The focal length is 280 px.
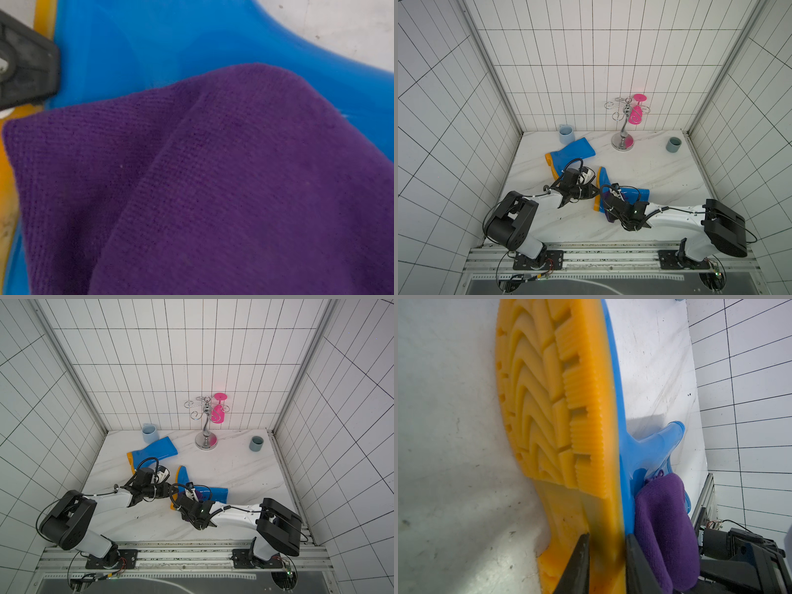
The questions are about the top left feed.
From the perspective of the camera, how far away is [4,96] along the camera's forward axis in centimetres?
8.5

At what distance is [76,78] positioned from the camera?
97mm

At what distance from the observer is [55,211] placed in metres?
0.072

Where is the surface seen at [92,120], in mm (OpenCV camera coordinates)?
(-30, -7, 79)

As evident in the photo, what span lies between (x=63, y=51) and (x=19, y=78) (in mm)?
18

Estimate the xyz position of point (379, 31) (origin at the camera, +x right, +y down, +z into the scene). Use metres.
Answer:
(0.090, -0.054, 0.158)

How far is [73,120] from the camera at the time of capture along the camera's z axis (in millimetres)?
77

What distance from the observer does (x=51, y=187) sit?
73 millimetres

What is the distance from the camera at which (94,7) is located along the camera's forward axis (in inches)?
4.01

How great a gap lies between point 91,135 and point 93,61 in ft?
0.105

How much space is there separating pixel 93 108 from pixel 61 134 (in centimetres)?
1.1

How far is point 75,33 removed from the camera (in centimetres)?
9.9

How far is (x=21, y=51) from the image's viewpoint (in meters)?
0.085

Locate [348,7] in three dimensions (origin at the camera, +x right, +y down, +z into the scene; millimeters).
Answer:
(77, -67, 162)

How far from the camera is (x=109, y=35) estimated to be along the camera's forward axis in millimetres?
98

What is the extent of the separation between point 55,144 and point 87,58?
37mm

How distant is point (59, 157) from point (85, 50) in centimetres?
4.2
